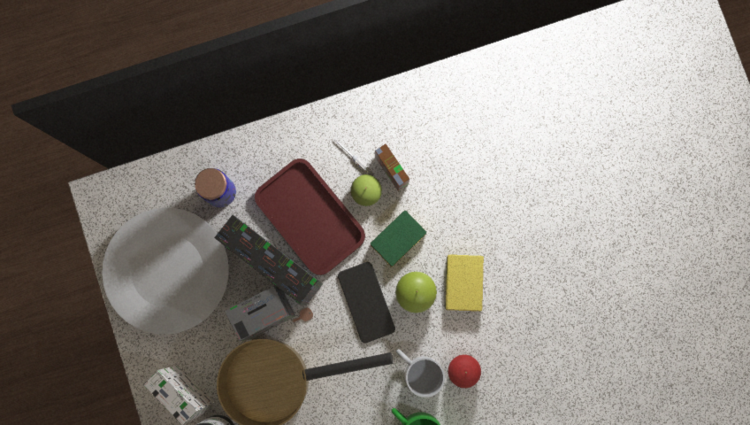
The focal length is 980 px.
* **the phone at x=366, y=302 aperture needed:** 7cm
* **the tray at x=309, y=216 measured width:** 13cm
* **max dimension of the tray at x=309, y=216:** 22cm
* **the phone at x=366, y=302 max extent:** 15cm
